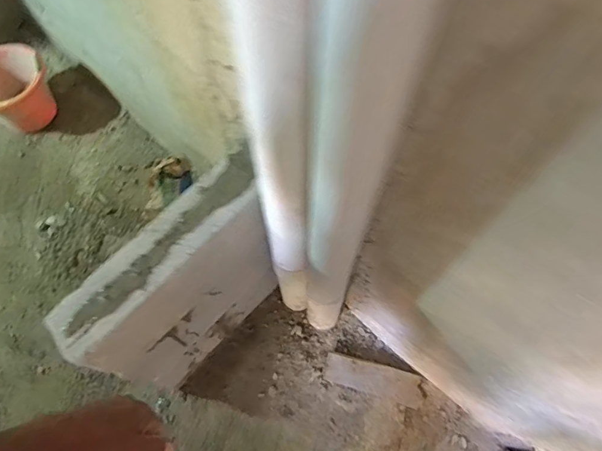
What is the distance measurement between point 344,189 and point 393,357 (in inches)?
34.20

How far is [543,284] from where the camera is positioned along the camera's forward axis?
52.2 cm

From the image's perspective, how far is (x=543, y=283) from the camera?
1.712 feet

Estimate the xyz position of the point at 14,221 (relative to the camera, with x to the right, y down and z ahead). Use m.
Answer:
(-0.965, -0.012, 1.410)

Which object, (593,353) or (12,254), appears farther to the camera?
(12,254)

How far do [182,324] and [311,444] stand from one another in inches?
20.73

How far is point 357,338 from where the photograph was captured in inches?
49.17

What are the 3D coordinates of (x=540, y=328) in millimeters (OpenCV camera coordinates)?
(321, 138, 592)

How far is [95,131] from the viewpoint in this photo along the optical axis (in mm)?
1550

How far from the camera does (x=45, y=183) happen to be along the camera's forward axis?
146.4 centimetres

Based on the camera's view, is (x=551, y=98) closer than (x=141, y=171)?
Yes

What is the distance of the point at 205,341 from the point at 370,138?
852mm

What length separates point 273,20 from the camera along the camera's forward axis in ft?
1.159

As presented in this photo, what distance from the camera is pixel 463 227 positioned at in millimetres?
556

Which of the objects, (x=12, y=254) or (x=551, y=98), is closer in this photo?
(x=551, y=98)

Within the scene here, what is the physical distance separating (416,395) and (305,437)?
32.3 cm

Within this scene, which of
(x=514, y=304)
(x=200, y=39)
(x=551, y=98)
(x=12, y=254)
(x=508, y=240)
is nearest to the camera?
(x=551, y=98)

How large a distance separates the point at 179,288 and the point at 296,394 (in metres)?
0.585

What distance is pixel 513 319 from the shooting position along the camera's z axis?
0.630m

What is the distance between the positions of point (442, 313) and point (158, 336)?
1.809ft

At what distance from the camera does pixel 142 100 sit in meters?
1.554

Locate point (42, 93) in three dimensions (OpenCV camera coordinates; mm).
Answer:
(-872, -446, 1417)

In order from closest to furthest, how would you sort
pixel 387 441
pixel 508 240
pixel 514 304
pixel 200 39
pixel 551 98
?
pixel 551 98 < pixel 508 240 < pixel 514 304 < pixel 200 39 < pixel 387 441
